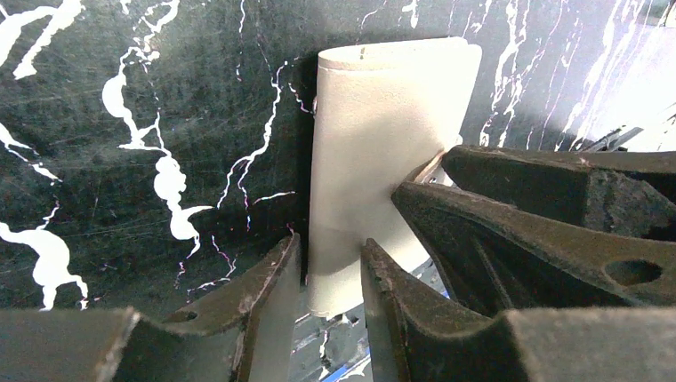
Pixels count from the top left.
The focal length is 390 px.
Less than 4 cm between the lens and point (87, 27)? no
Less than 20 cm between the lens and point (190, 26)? yes
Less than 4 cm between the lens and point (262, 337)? no
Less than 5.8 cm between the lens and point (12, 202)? no
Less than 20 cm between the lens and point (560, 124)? no
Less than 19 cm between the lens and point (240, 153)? yes
